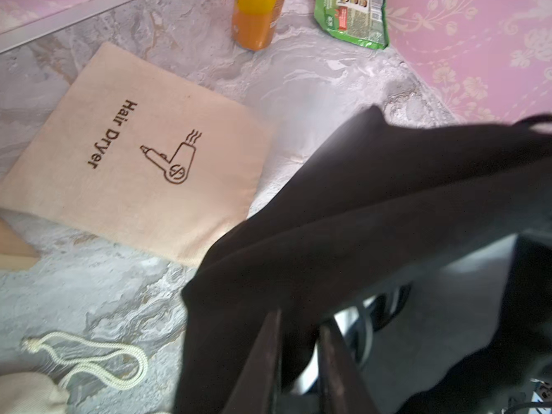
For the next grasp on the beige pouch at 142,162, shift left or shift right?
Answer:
left
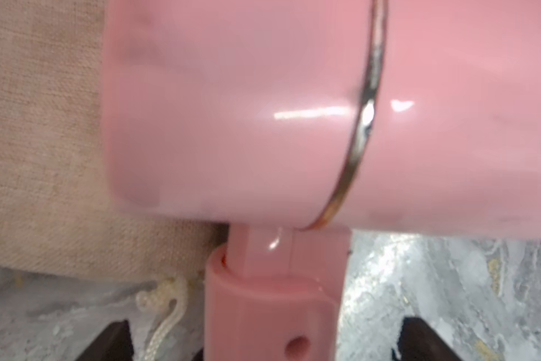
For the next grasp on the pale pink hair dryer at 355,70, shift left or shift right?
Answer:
right
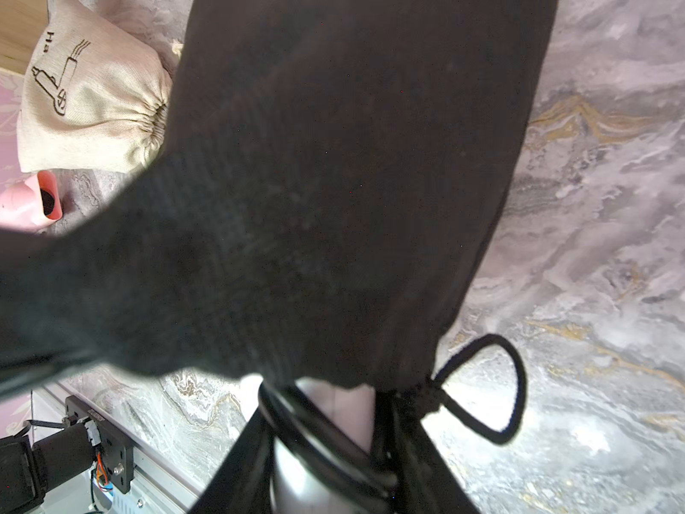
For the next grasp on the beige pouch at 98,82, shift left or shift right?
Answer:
left
